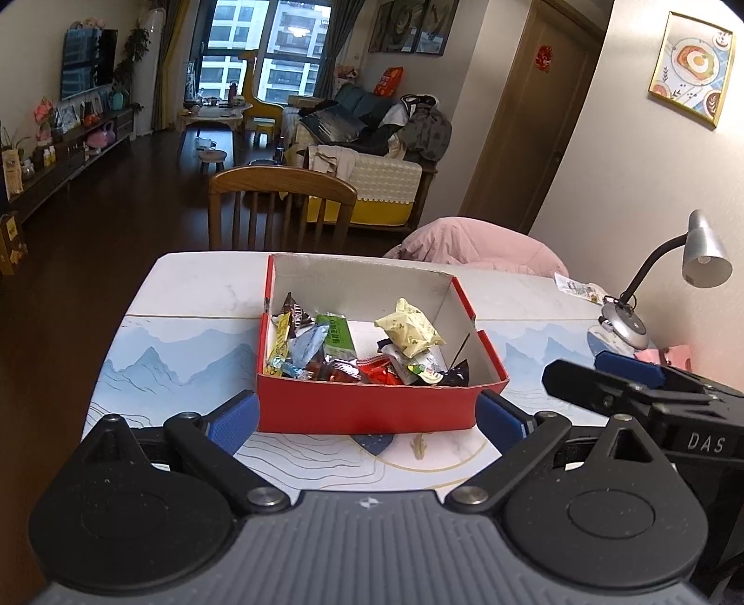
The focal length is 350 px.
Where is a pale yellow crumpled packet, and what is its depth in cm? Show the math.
Position in the image: (409, 328)
Opposite edges: (392, 312), (429, 350)
Size in the image = sqrt((429 - 392)^2 + (350 - 312)^2) = 53 px
Real size: about 6.5 cm
Depth = focal length * real size / size in the image = 350 * 6.5 / 53 = 42.9 cm
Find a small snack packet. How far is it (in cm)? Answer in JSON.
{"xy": [579, 286], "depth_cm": 88.8}
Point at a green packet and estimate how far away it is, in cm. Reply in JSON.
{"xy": [339, 337], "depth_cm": 48.5}
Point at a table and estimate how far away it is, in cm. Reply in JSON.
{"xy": [185, 353], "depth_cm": 43.0}
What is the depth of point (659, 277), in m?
0.803
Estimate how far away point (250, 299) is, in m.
0.545
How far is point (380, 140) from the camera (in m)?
2.076
